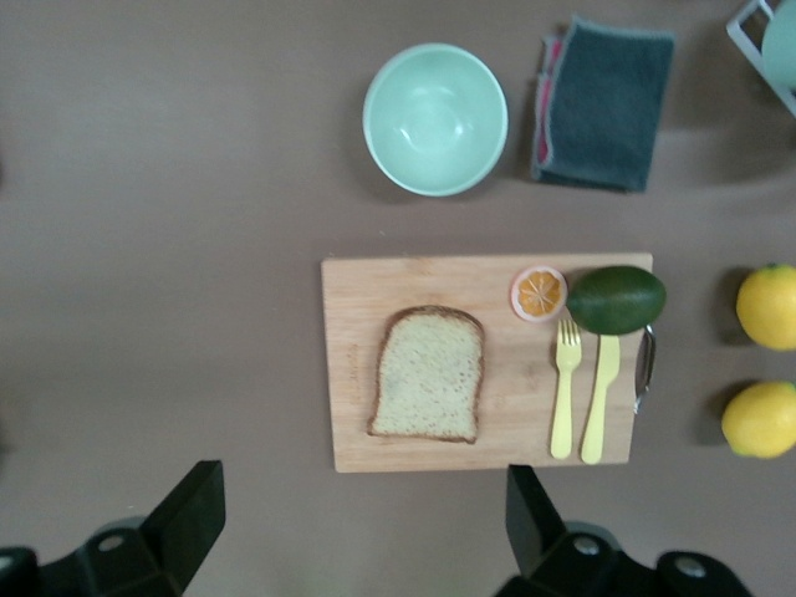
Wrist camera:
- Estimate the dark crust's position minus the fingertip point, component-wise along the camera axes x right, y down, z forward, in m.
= (0.037, -0.050, 0.319)
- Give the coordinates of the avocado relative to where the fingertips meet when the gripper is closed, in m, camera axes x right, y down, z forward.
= (0.203, -0.061, 0.262)
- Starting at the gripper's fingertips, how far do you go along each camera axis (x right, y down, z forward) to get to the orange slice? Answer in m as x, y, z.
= (0.149, -0.075, 0.313)
